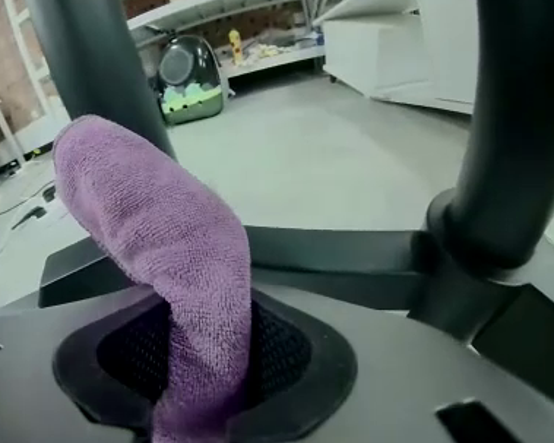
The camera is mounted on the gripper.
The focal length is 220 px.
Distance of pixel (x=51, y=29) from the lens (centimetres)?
4.1
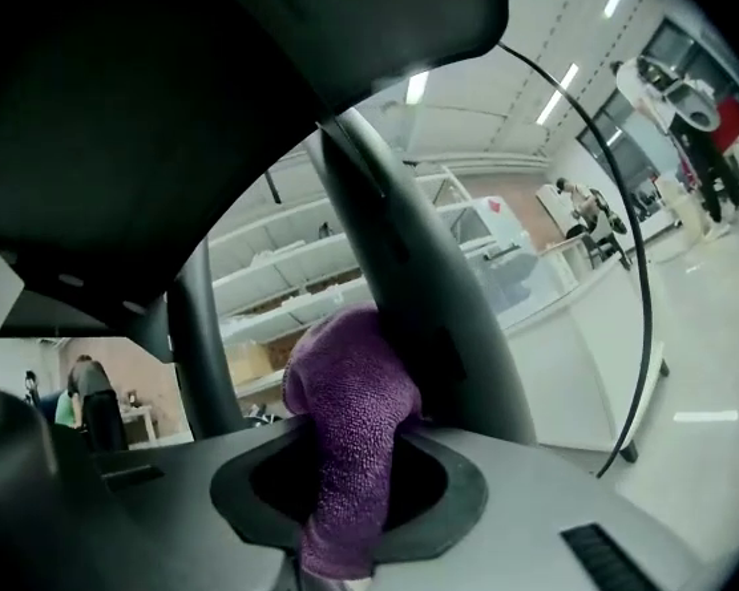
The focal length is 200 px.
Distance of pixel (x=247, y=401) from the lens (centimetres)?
165.9
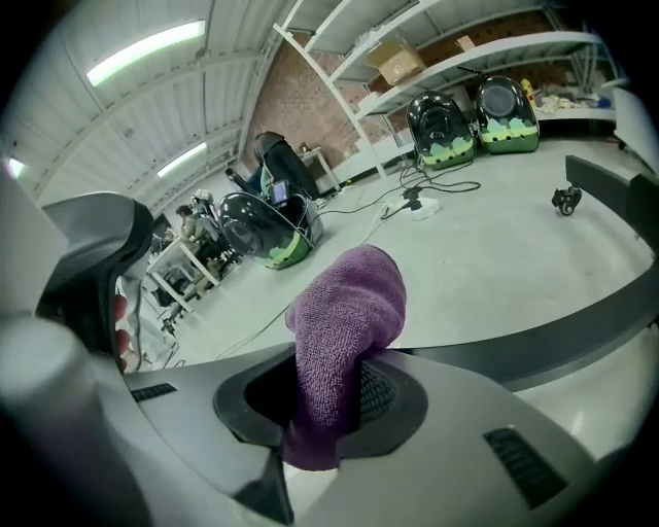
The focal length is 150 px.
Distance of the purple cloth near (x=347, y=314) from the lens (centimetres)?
8.5
